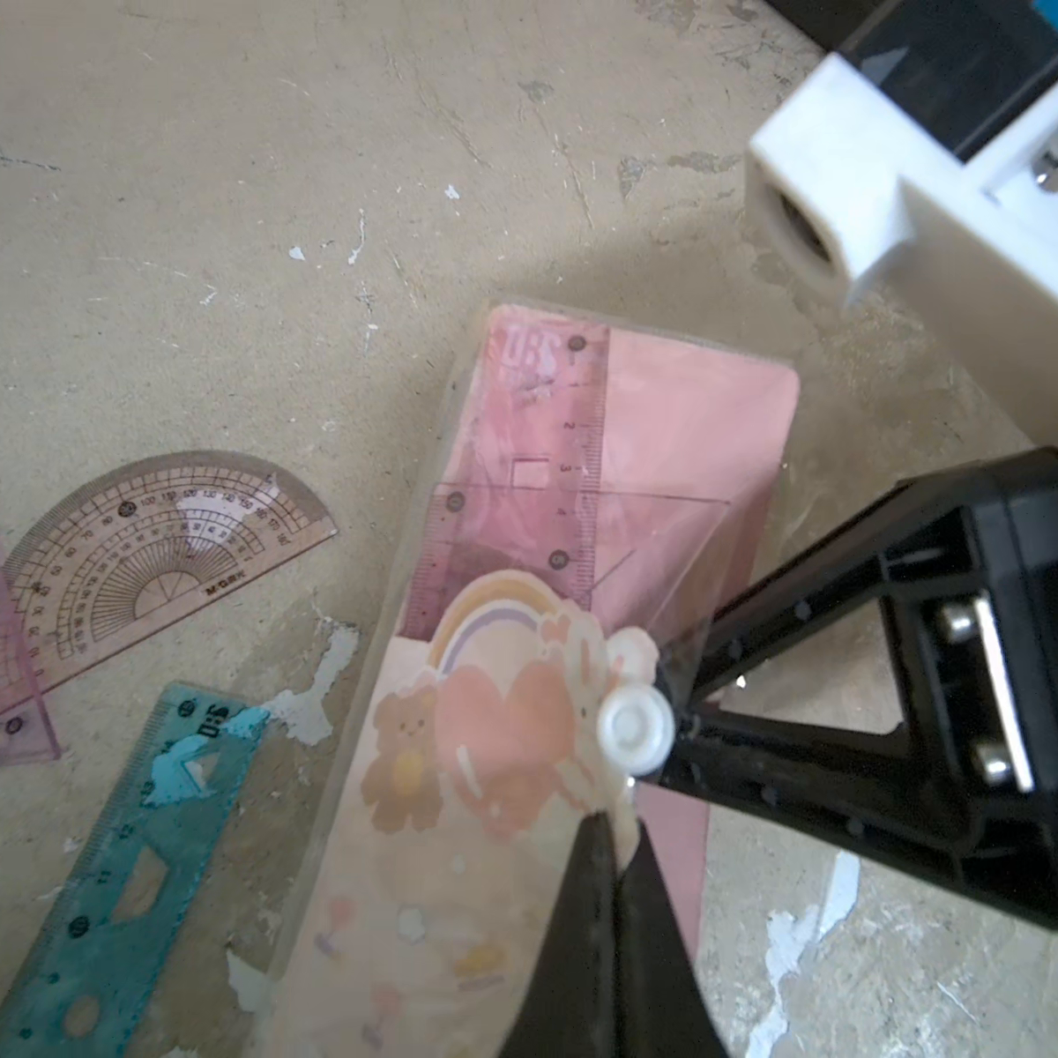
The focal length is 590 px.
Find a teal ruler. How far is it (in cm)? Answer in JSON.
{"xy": [85, 982], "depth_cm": 14.1}
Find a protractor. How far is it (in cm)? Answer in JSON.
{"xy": [173, 531], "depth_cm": 18.8}
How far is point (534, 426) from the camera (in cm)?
13.4
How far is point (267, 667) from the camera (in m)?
0.17
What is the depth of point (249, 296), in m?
0.23
